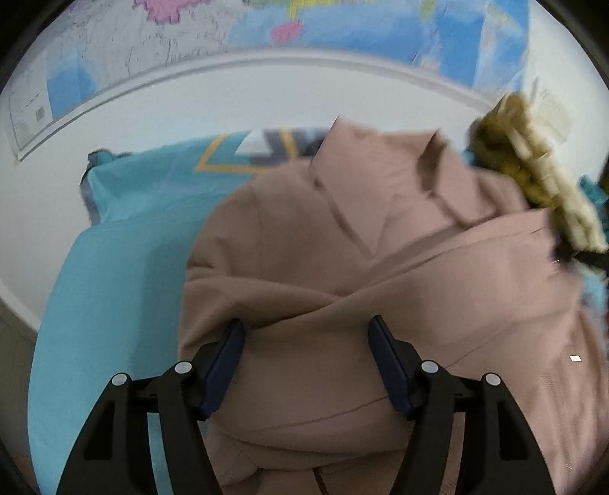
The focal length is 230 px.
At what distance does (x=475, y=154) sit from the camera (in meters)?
0.298

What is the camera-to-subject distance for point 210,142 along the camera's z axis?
0.248m

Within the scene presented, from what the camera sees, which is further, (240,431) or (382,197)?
(382,197)

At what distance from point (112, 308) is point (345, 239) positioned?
20.9cm

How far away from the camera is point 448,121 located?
0.864ft

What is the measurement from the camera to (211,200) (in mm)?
255

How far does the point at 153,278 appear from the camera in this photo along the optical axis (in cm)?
17.2

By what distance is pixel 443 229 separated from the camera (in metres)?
0.211

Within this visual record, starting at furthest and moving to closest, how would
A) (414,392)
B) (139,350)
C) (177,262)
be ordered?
1. (177,262)
2. (139,350)
3. (414,392)

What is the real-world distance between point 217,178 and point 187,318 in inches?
8.47

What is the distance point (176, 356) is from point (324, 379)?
0.101 meters

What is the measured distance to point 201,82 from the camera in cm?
19.4

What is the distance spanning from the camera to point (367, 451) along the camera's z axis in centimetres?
7.7

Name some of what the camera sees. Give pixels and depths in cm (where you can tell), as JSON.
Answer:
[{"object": "wall map", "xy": [342, 30]}, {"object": "dusty-pink jacket", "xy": [342, 266], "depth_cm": 16.6}, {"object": "teal sheet", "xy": [113, 286], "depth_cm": 16.3}]

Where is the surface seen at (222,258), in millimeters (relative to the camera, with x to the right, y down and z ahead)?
(-49, -1, 135)

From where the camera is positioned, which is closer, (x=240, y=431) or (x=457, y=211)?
(x=240, y=431)

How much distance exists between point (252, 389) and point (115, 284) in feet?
0.556

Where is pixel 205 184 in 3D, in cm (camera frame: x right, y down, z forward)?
(-12.7, -9.5, 27.0)
